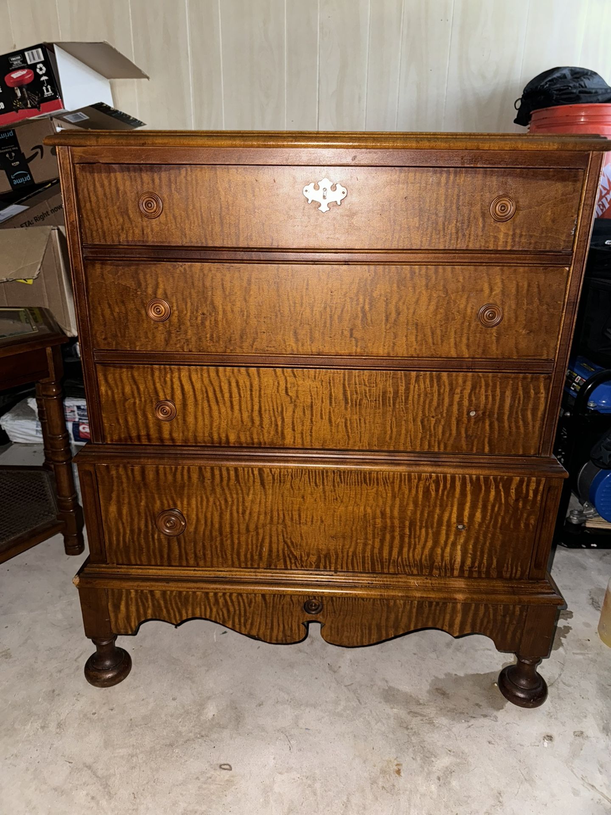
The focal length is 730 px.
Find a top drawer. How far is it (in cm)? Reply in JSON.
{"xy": [340, 225], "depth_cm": 125.2}
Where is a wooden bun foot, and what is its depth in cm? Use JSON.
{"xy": [107, 664], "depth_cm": 150.5}
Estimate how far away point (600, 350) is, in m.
1.886
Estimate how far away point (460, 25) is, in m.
1.888
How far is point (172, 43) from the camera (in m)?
1.959
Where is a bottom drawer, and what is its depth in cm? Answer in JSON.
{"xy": [317, 518], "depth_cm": 140.5}
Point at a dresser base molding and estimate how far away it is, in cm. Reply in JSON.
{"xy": [326, 607], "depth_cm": 145.1}
